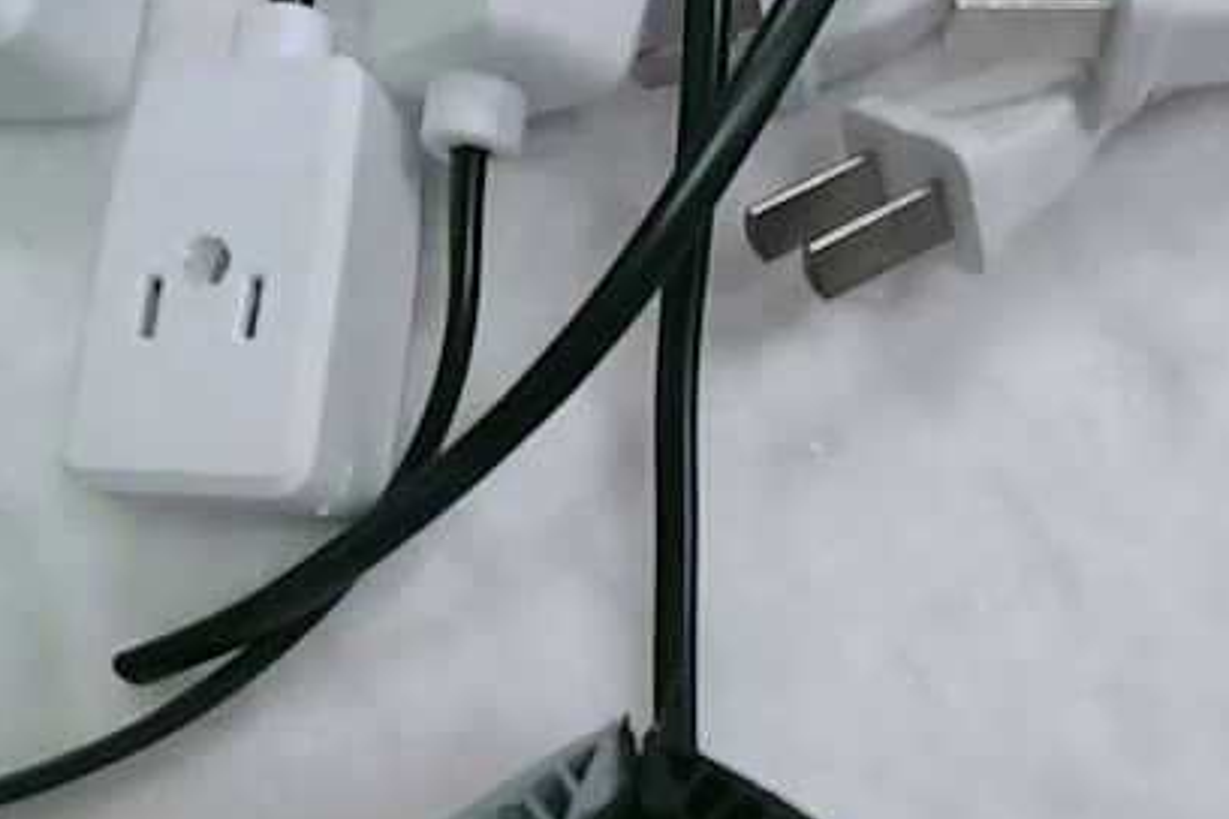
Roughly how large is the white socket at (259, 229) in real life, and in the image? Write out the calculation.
Real size ≈ 4.9 cm
Edges: (223, 498), (289, 6)
Size in the image = √((289 − 223)² + (498 − 6)²) = 496 px
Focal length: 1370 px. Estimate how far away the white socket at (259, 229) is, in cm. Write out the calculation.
Depth = focal length × real size ÷ size in the image = 1370 × 4.9 ÷ 496 = 13.5 cm
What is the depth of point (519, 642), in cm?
13.3
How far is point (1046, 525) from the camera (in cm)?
12.5
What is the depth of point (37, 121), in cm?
15.4
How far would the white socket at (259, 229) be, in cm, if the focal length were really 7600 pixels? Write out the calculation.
Depth = focal length × real size ÷ size in the image = 7600 × 4.9 ÷ 496 = 75.1 cm
